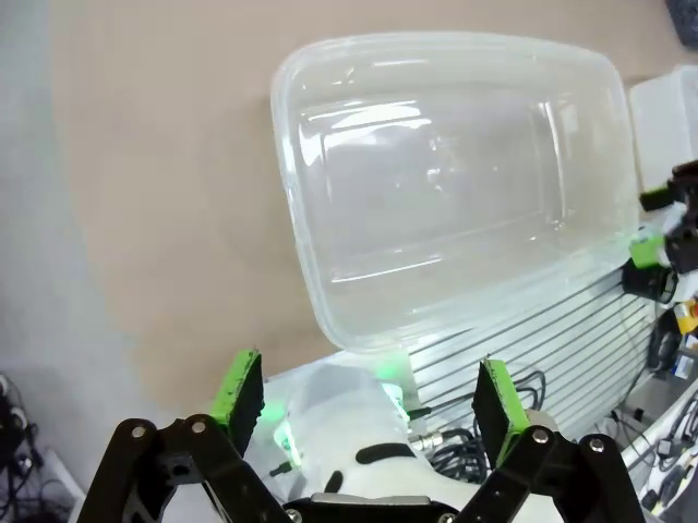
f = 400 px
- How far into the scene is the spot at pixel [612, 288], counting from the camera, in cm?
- Its depth is about 73.0 cm.
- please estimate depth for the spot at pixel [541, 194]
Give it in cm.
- About 45.5 cm.
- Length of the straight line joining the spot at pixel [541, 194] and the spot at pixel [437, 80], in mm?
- It's about 199 mm.
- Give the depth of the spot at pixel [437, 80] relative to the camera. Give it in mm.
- Approximately 377 mm.
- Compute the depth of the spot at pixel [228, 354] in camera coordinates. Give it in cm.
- It's about 37.7 cm away.
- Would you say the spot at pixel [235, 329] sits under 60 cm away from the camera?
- yes
